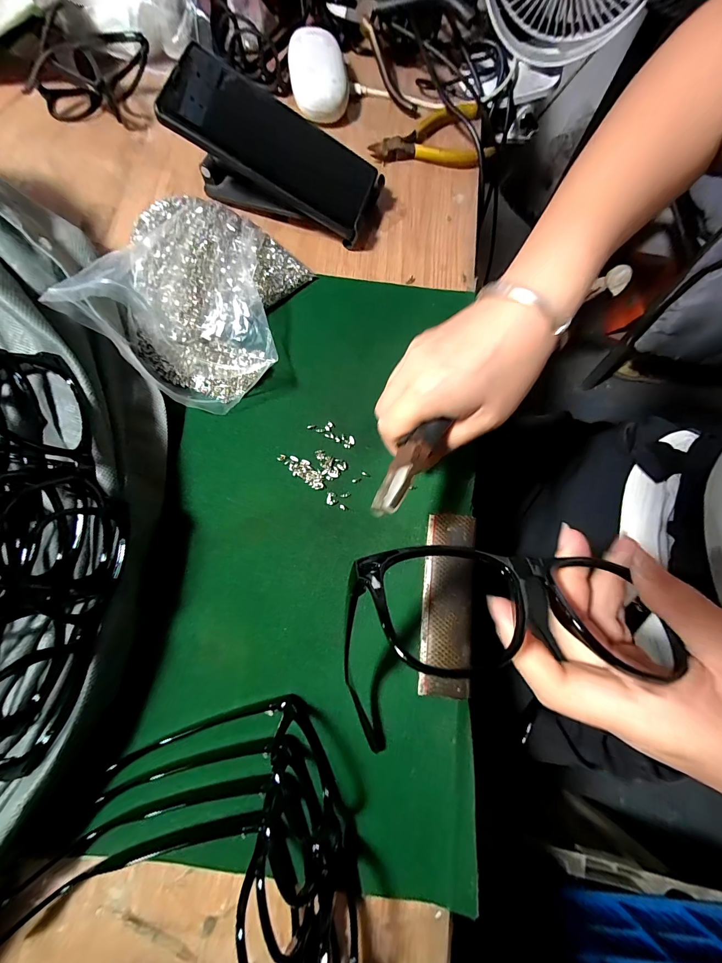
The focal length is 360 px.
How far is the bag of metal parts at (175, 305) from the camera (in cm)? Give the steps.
Opposite edges: (98, 258), (261, 379)
True span across the line of sight ≈ 16.2 cm
Apparent span = √((261 − 98)² + (379 − 258)²) = 203 px
Depth = focal length × true span / apparent span = 360 × 16.2 / 203 = 28.7 cm
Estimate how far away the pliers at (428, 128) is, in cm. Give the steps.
Opposite edges: (368, 150), (476, 150)
True span across the line of sight ≈ 10.9 cm
Apparent span = 476 − 368 = 108 px
Depth = focal length × true span / apparent span = 360 × 10.9 / 108 = 36.3 cm
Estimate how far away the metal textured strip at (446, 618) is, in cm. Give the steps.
Opposite edges: (449, 512), (442, 698)
True span across the line of sight ≈ 12.8 cm
Apparent span = √((449 − 442)² + (698 − 512)²) = 186 px
Depth = focal length × true span / apparent span = 360 × 12.8 / 186 = 24.8 cm
